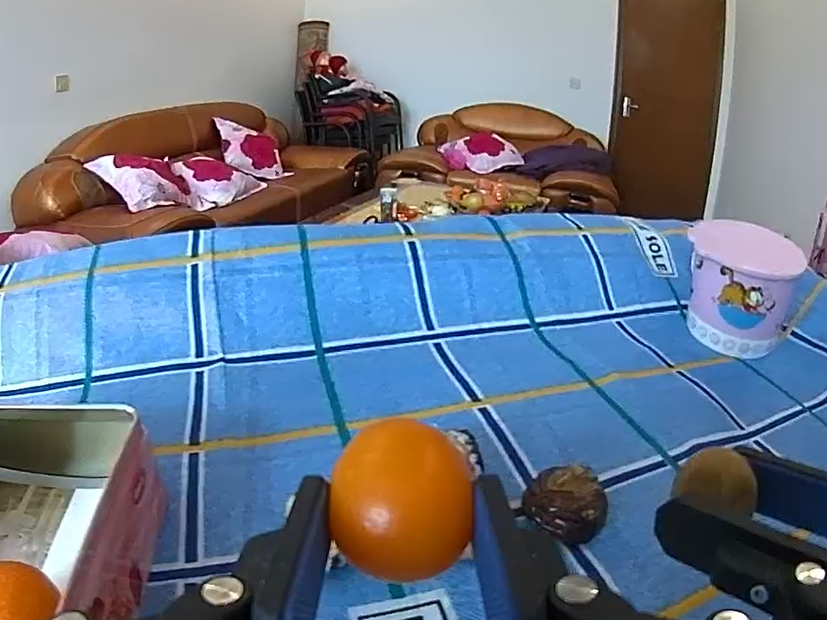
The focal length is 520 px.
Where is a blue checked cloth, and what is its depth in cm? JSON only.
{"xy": [329, 322], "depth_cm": 34.8}
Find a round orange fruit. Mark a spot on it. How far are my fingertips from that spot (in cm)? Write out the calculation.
Where the fingertips would meet: pixel (398, 495), depth ≈ 13.1 cm
Round orange fruit: pixel (400, 499), depth ≈ 10.6 cm
Ahead = object depth - fingertip depth = 10.6 - 13.1 = -2.5 cm
Right of the fingertips ≈ 0.1 cm
Down from the fingertips ≈ -0.6 cm
Distance = √(ahead² + right² + down²) = √((-2.5)² + 0.1² + (-0.6)²) = 2.6 cm
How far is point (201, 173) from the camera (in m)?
2.270
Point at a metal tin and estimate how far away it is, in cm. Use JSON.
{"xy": [12, 420], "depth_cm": 19.9}
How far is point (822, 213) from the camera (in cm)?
160.7
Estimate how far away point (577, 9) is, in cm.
324.3
